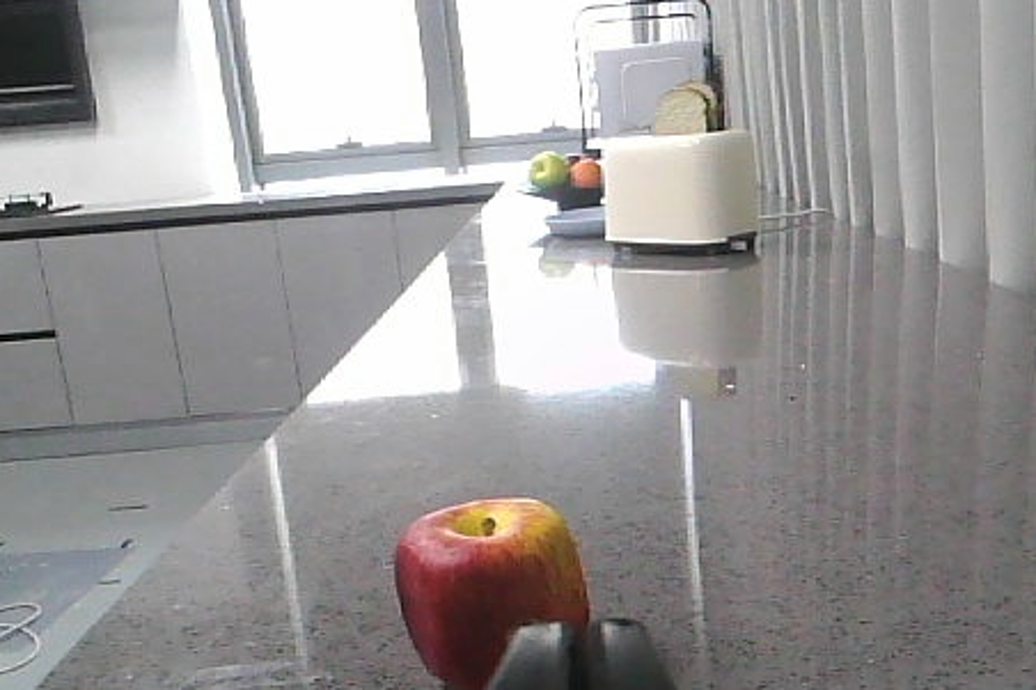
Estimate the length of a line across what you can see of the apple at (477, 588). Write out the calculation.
True size ~ 7.1 cm
Endpoints: (409, 634), (570, 528)
Size in pixels = sqrt((570 - 409)**2 + (634 - 528)**2) = 193 px
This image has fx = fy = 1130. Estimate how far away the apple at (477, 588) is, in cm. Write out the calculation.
Distance from the camera = focal length * true size / size in pixels = 1130 * 7.1 / 193 = 41.6 cm
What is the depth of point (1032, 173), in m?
1.096
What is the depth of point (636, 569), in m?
0.520
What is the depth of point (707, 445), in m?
0.695
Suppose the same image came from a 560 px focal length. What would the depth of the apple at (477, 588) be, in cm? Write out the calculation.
Distance from the camera = focal length * true size / size in pixels = 560 * 7.1 / 193 = 20.6 cm
